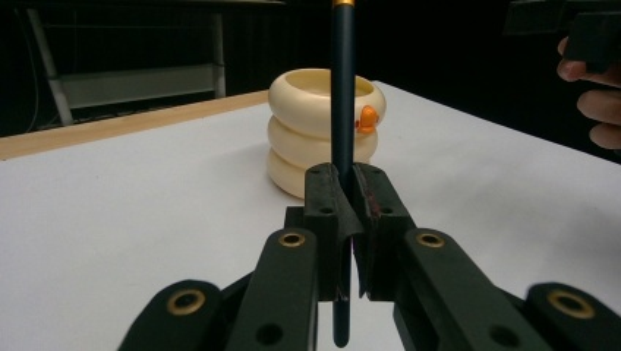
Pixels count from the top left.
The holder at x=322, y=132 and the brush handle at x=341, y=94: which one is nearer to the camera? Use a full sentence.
In the depth comparison of the holder at x=322, y=132 and the brush handle at x=341, y=94, the closer one is the brush handle.
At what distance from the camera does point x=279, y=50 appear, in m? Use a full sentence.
Point x=279, y=50 sits 2.352 m from the camera.
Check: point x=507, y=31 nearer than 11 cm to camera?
No.
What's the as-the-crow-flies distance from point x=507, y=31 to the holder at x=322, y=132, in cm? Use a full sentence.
The Euclidean distance from point x=507, y=31 to the holder at x=322, y=132 measures 17.0 cm.
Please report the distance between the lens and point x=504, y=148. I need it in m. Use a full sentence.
The camera sees point x=504, y=148 at a depth of 0.445 m.
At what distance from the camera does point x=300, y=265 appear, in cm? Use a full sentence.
The camera sees point x=300, y=265 at a depth of 6.2 cm.
